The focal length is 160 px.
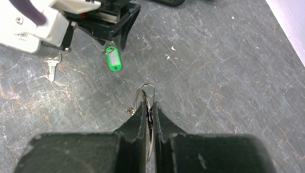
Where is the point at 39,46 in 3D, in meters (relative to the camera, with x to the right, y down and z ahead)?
(-0.078, -0.028, 0.108)

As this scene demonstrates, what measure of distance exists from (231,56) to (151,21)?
0.204 meters

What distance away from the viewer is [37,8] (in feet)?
0.330

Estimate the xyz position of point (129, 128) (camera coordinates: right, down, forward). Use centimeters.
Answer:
(-1.2, 2.2, 8.3)

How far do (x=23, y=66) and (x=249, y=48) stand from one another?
47.7 centimetres

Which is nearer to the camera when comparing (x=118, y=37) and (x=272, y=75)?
(x=118, y=37)

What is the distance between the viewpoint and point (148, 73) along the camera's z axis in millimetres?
301

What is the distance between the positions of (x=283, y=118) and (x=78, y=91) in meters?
0.444

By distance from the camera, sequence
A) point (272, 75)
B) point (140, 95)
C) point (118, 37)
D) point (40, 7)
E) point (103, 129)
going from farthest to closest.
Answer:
point (272, 75)
point (140, 95)
point (103, 129)
point (118, 37)
point (40, 7)

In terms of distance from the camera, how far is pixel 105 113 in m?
0.264

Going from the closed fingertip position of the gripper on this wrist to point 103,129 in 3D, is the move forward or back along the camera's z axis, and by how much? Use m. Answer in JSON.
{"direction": "forward", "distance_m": 0.107}

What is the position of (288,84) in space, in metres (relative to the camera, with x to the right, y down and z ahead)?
(0.345, -0.007, 0.387)

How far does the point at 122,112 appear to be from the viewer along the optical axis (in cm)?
27.1

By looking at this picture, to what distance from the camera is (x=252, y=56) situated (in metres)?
0.380

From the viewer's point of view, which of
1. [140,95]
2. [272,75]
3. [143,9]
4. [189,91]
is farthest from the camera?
[272,75]

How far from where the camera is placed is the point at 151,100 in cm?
28.9

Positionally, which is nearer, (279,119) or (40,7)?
(40,7)

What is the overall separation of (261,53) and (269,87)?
8.9 centimetres

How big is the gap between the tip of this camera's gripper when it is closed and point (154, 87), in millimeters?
148

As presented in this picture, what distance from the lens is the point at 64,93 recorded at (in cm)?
25.5

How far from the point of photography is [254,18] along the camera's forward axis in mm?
416

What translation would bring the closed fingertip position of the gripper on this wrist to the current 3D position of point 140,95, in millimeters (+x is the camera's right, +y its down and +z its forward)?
(-20, -1, 136)

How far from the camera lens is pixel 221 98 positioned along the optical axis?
0.328 m

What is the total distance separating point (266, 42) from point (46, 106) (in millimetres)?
517

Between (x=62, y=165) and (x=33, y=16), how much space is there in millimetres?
106

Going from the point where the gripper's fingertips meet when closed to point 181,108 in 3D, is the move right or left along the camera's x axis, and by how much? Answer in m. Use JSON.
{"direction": "right", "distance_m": 0.058}

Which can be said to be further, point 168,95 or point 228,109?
point 228,109
